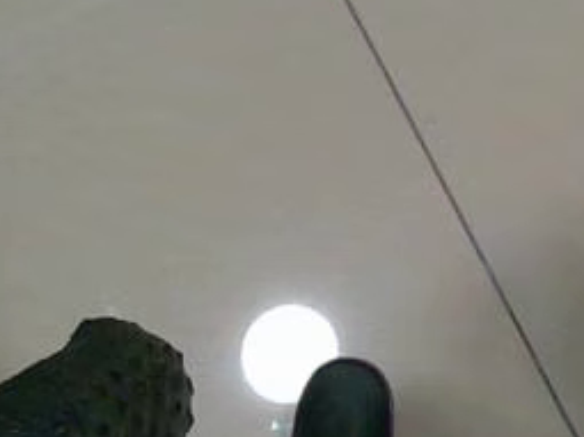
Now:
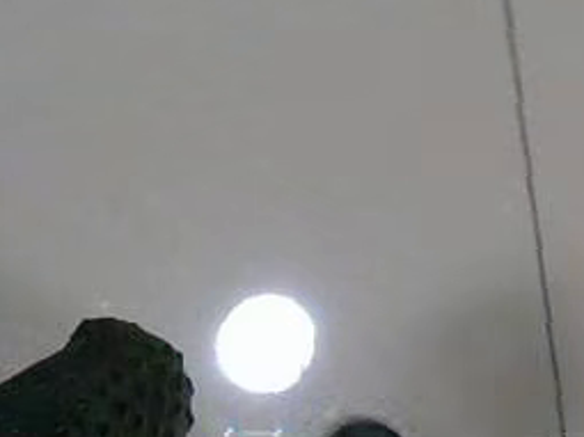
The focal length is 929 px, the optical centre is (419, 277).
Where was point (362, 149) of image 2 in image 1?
[217, 99]
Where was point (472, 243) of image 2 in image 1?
[354, 149]
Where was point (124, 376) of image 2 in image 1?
on the gripper
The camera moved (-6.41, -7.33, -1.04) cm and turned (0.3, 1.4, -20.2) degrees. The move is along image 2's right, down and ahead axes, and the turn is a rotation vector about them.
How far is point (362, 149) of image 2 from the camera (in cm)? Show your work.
In image 1: (217, 99)
Lens distortion: small
Corrected for the turn = (217, 99) rotated by (-0.3, -1.4, 20.2) degrees = (267, 40)
Parallax in y = 40 − 149 = -109 px
Pixels from centre = 40 − 277 = -237 px
Depth = (focal length × move down − pixels from centre × move ahead) / parallax = (929 × (-7.33) − (-237) × (-1.04)) / (-109) = (-6809.57 − 246.48) / (-109) = -7056.05 / (-109) = 64.7 cm
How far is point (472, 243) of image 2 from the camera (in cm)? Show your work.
In image 1: (354, 149)
Lens distortion: small
Corrected for the turn = (354, 149) rotated by (-0.3, -1.4, 20.2) degrees = (379, 135)
Parallax in y = 135 − 243 = -108 px
Pixels from centre = 135 − 277 = -142 px
Depth = (focal length × move down − pixels from centre × move ahead) / parallax = (929 × (-7.33) − (-142) × (-1.04)) / (-108) = (-6809.57 − 147.68) / (-108) = -6957.25 / (-108) = 64.4 cm
